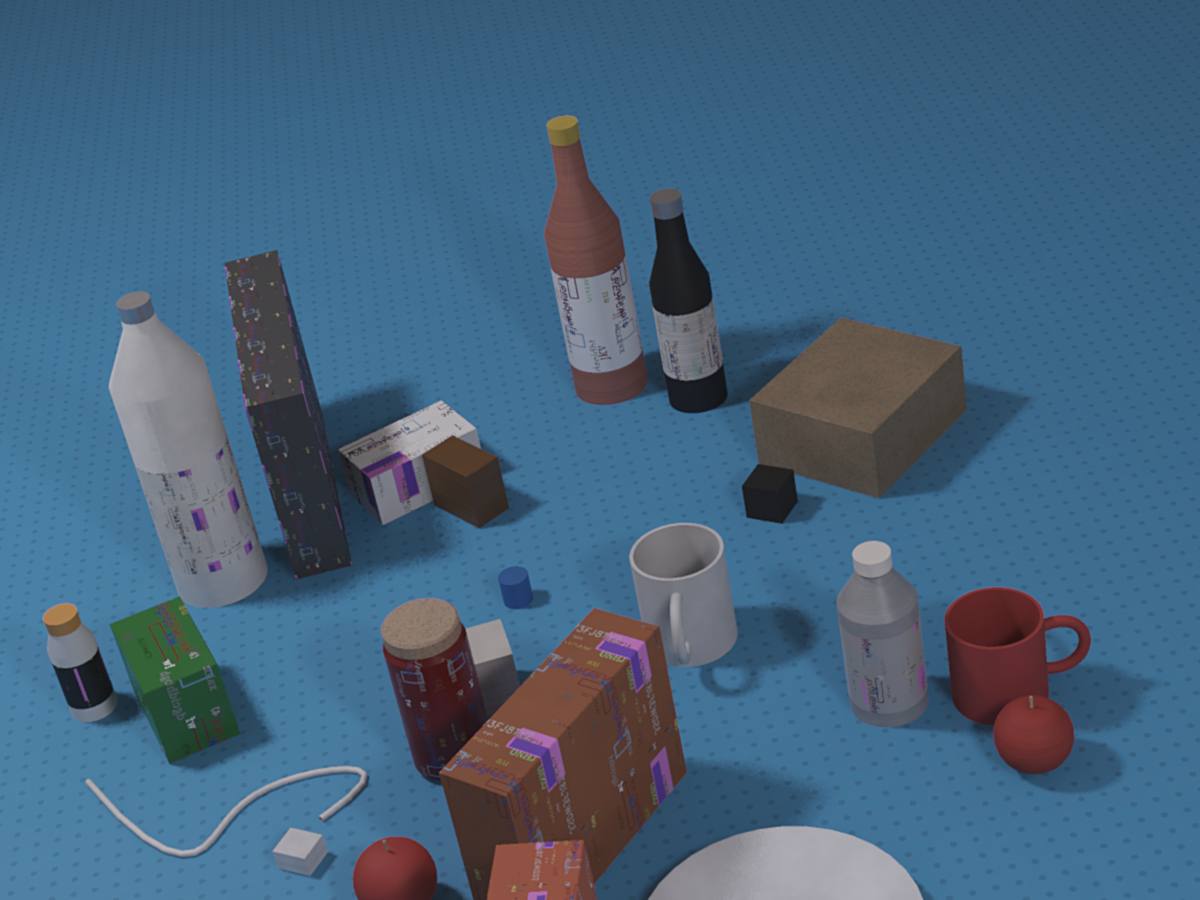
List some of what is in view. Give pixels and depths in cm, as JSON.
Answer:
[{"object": "box", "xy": [859, 406], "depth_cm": 209.0}]

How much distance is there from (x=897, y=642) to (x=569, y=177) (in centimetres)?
63.2

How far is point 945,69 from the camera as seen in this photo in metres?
2.814

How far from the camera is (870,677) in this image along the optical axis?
180.6 cm

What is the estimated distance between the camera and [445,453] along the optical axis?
7.087 feet

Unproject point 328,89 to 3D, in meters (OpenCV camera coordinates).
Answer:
(-0.369, -0.491, 3.072)

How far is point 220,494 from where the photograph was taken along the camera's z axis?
2.066 meters

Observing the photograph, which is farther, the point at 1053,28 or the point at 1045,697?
the point at 1053,28

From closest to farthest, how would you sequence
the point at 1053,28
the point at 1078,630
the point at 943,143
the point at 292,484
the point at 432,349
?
the point at 1078,630, the point at 292,484, the point at 432,349, the point at 943,143, the point at 1053,28

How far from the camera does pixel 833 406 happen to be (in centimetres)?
209.7

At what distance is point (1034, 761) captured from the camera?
173.1 cm

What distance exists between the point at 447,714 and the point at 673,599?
21.4 cm

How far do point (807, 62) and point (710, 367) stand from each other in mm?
794

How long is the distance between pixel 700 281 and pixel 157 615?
24.07 inches

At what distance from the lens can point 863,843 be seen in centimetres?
169.8

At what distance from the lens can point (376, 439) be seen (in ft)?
7.257

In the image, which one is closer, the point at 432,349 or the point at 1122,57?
the point at 432,349

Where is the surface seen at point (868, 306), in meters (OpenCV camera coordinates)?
(0.283, -0.151, 2.377)
